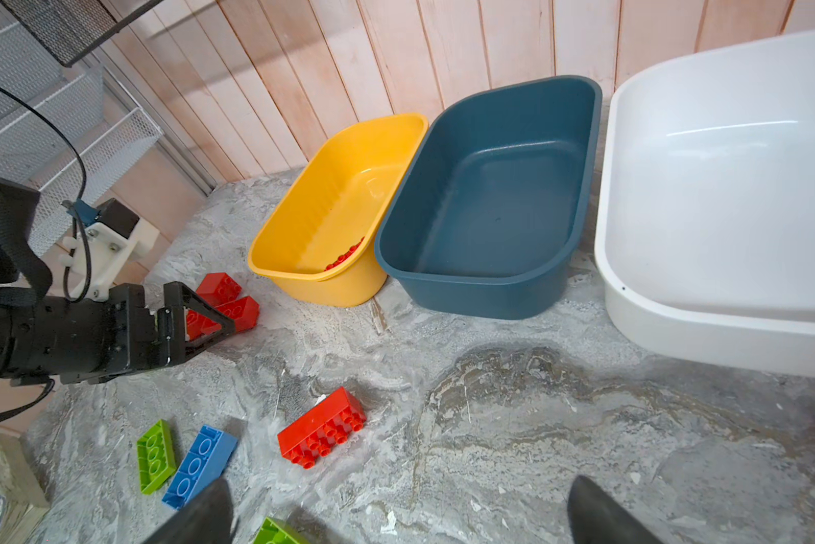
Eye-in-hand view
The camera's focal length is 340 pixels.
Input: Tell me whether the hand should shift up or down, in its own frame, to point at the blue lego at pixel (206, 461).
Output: For pointing at the blue lego at pixel (206, 461), the required vertical shift in the end effector's frame is down.
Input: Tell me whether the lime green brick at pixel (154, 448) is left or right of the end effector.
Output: Left.
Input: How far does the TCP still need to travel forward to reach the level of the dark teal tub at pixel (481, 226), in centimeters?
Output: 29.5 centimeters forward.
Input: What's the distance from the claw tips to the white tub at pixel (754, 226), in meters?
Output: That's about 0.324 meters.
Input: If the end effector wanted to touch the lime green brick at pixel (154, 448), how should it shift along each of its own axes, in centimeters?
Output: Move 26.4 centimeters left, 20.3 centimeters down and 19.6 centimeters forward.
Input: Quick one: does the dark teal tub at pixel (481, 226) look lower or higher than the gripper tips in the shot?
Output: In the shot, the dark teal tub at pixel (481, 226) appears higher than the gripper tips.
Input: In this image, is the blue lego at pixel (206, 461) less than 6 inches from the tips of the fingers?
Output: no
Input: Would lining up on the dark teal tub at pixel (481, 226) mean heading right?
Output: yes
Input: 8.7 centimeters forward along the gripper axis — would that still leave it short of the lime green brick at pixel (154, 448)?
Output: yes
